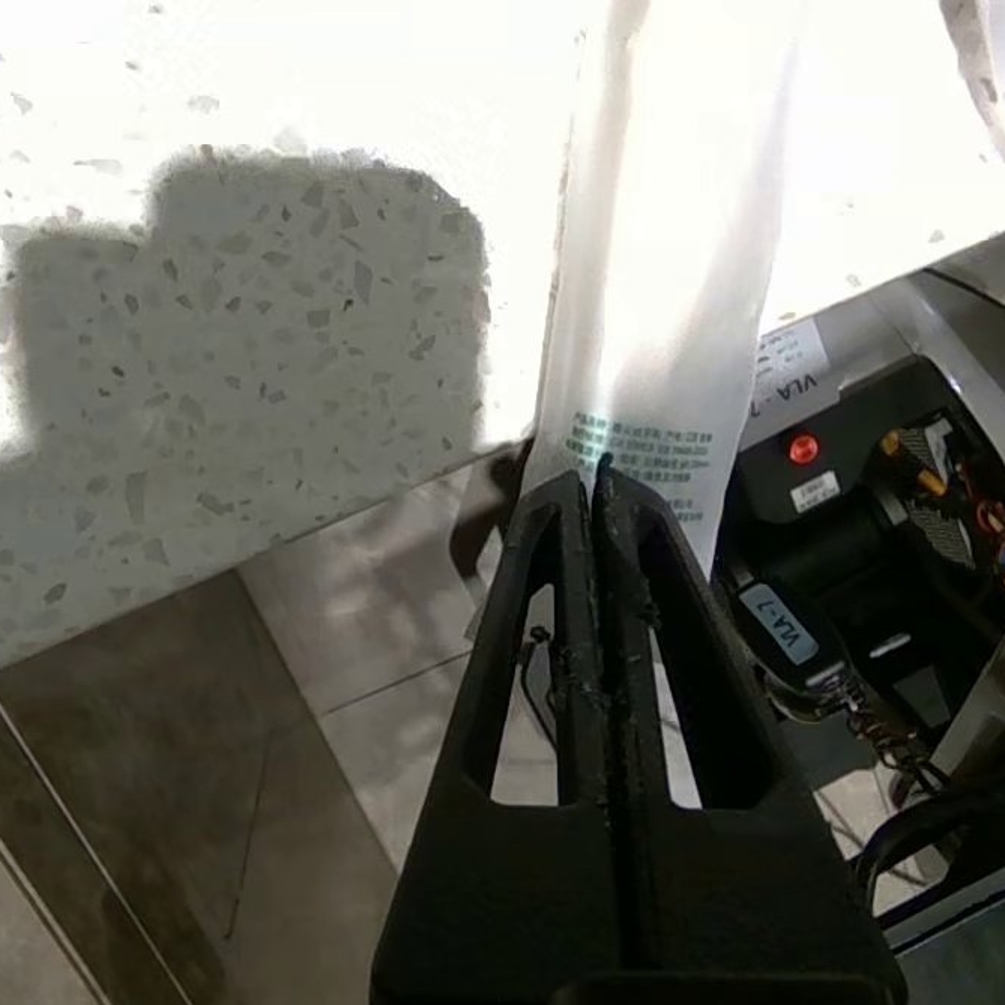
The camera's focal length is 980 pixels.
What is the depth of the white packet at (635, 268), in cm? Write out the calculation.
Physical size ≈ 3.1 cm
Edges: (559, 258), (766, 286)
Apparent size = √((766 - 559)² + (286 - 258)²) = 209 px
Distance = focal length · physical size / apparent size = 980 · 3.1 / 209 = 14.5 cm
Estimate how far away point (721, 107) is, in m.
0.137
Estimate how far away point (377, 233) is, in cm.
14.5
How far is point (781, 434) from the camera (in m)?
0.859
